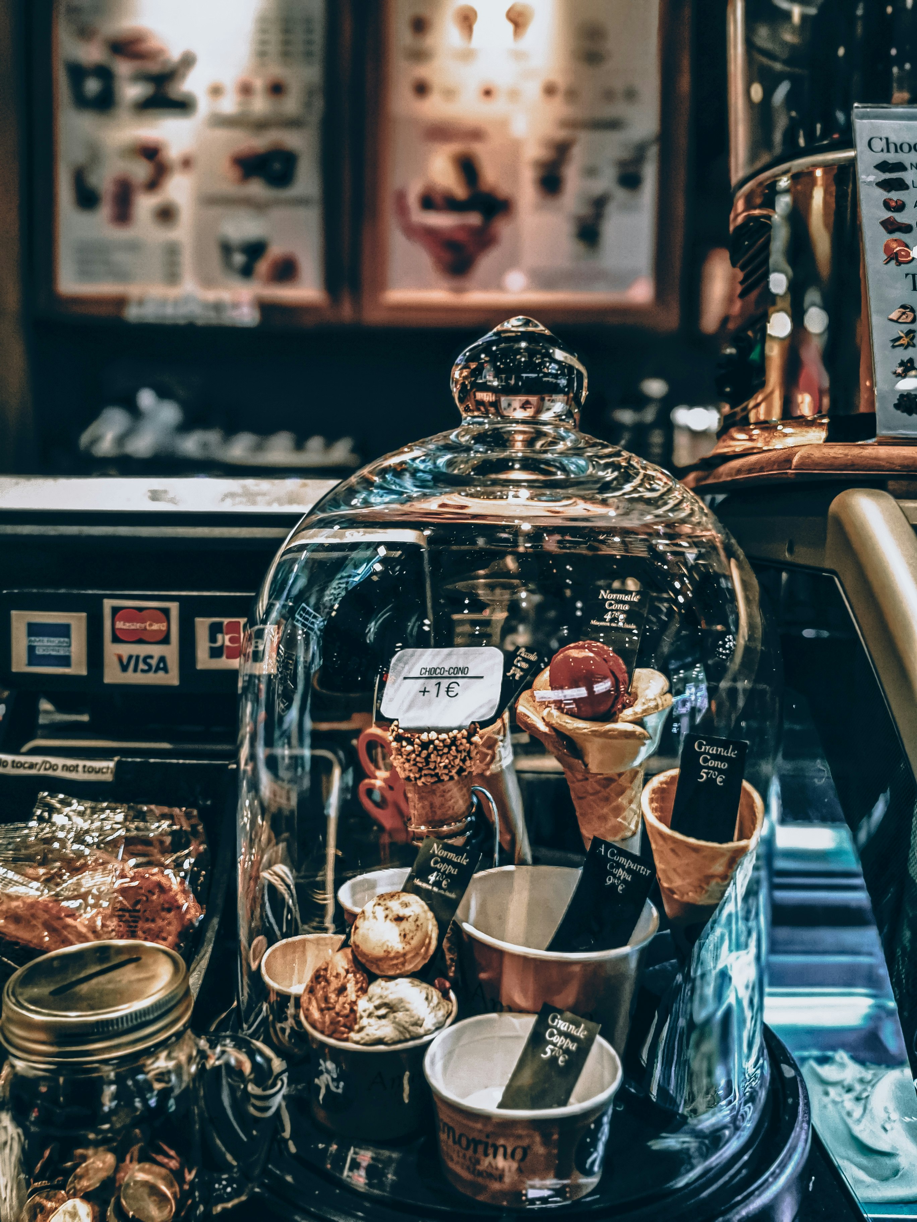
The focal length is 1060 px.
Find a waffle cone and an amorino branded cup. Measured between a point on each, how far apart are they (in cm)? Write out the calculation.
Waffle cone: at (587, 786), depth ~ 59.5 cm
Amorino branded cup: at (525, 961), depth ~ 51.7 cm
Difference across the image ~ 8.3 cm
Depth difference = 59.5 - 51.7 = 7.8 cm
Straight-line distance = sqrt(difference across the image**2 + depth difference**2) = sqrt(8.3**2 + 7.8**2) = 11.4 cm
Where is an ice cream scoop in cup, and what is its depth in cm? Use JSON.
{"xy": [372, 1082], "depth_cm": 49.8}
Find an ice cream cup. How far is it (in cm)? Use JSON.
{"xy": [516, 1134], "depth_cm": 45.8}
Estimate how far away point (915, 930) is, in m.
0.512
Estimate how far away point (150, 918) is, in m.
0.640
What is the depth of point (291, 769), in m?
0.674
